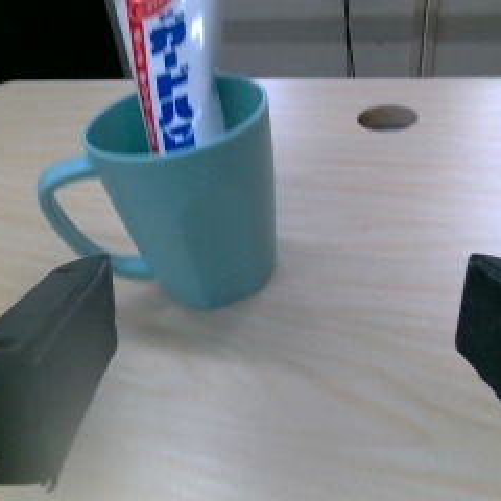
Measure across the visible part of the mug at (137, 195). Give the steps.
Real size: about 11.0 cm
Edge pixels: (40, 200), (272, 189)
Size in pixels = sqrt((272 - 40)^2 + (200 - 189)^2) = 232 px
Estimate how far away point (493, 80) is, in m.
0.406
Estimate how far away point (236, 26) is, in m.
1.454
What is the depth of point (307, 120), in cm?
40.5
